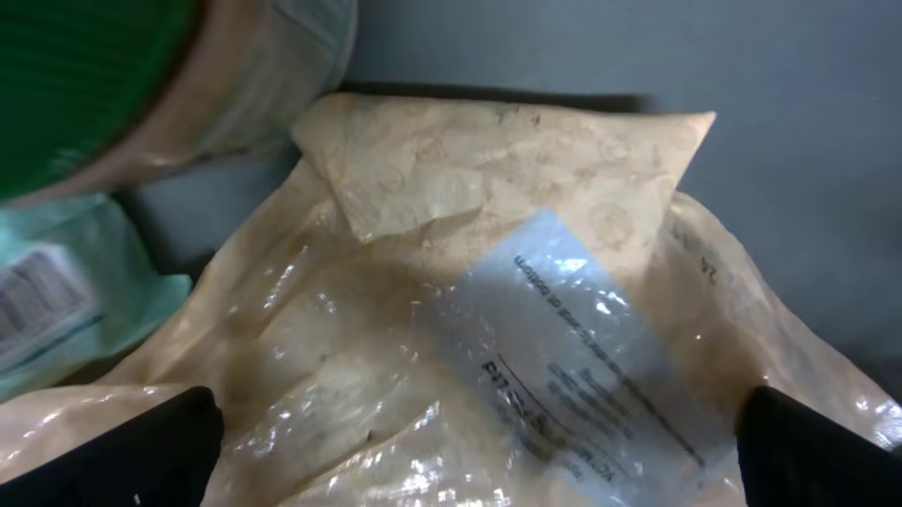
Distance and direction, both horizontal and vertical, from the gripper's aim to the green pack?
Left: 7.1 cm; up: 2.6 cm
Distance and direction, both horizontal and vertical, from the gripper's aim to the black barcode?
Left: 7.7 cm; up: 2.7 cm
If I'm looking through this camera, how far away is the black barcode?
~8.6 cm
Along the gripper's forward direction, how far do the fingertips have left to the green pack?
~0.5 cm
